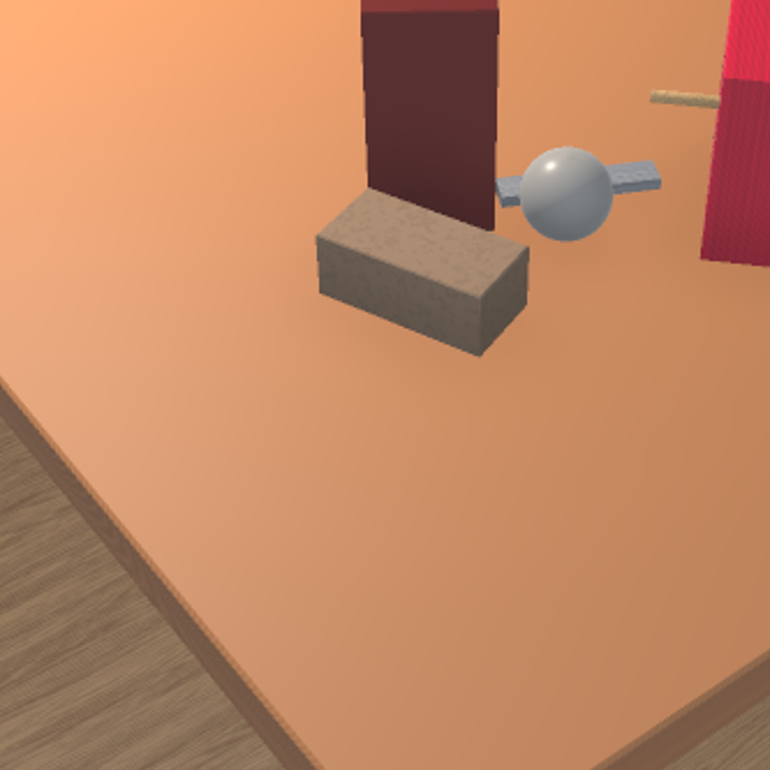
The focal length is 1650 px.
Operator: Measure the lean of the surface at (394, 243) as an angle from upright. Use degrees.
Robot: 90 deg
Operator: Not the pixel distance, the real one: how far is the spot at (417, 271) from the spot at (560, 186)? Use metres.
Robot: 0.085 m
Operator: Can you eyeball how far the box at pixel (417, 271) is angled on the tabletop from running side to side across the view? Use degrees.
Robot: 33 deg
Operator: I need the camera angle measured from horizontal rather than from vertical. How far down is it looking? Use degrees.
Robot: 42 deg
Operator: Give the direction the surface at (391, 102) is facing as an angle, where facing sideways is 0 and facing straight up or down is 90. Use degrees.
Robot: 0 deg
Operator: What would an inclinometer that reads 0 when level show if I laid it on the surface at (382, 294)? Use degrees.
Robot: 90 deg
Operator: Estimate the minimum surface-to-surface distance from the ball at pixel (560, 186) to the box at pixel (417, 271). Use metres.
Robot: 0.034 m
